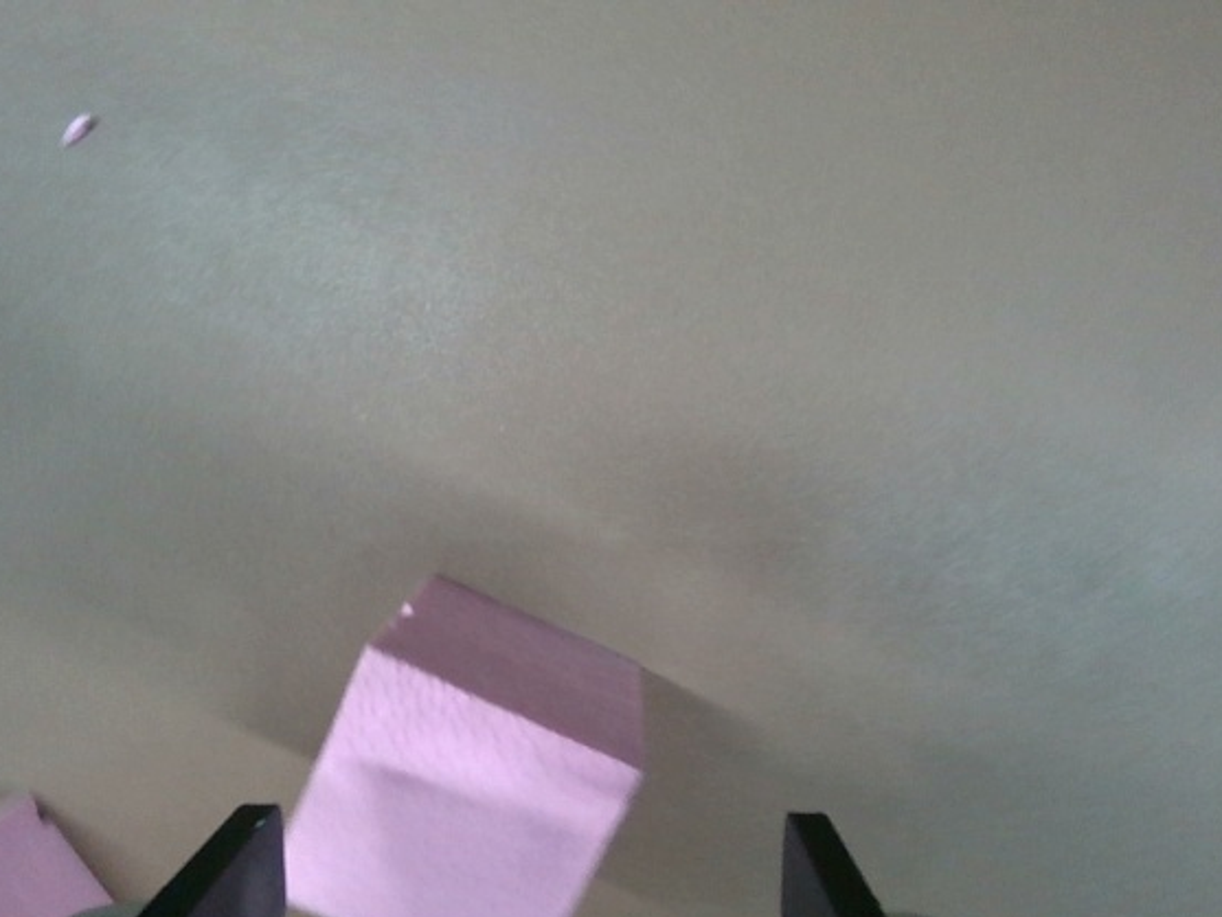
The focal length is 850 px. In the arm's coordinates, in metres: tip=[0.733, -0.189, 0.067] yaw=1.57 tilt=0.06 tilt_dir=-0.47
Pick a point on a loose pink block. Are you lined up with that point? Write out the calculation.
Loose pink block: at (470, 817)
Where the gripper would land: (538, 835)
Gap right in the picture ≈ -0.014 m
Gap up in the picture ≈ 0.003 m
Picture right, in the arm's axes = (cos(yaw), sin(yaw)) = (cos(1.57), sin(1.57)) = (0.001, 1.000)
Picture up, in the arm's axes = (-sin(yaw), cos(yaw)) = (-1.000, 0.001)
Move = gap right × picture right + gap up × picture up = -0.014 × (0.001, 1.000) + 0.003 × (-1.000, 0.001) = (-0.003, -0.014) m
New position = tip + move = (0.733, -0.189) + (-0.003, -0.014) = (0.730, -0.203) m
Distance to move = √((-0.003)² + (-0.014)²) = 0.014 m
Lined up (within 0.02 m)? 0.014 < 0.02, so yes
